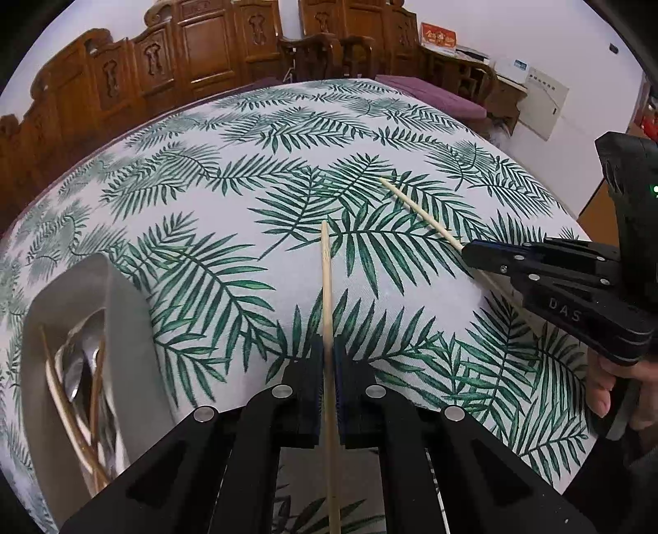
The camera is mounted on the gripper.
The camera sees the cloth at (x=247, y=197) at a depth of 21.9cm.
In this photo, of the spot at pixel (x=325, y=493) and the spot at pixel (x=267, y=315), the one closer to the camera is the spot at pixel (x=325, y=493).
In this image, the depth of the grey holder at (x=123, y=329) is roughly 10.5cm.
Measured from the camera, the spot at pixel (x=396, y=254) is 18.5cm away.
The spot at pixel (x=192, y=206) sits 21.5cm from the camera.
The distance between the lens and the spot at pixel (x=494, y=287) is 16.8cm.
The estimated depth of the spot at pixel (x=167, y=324) from the camera is 14.8cm.
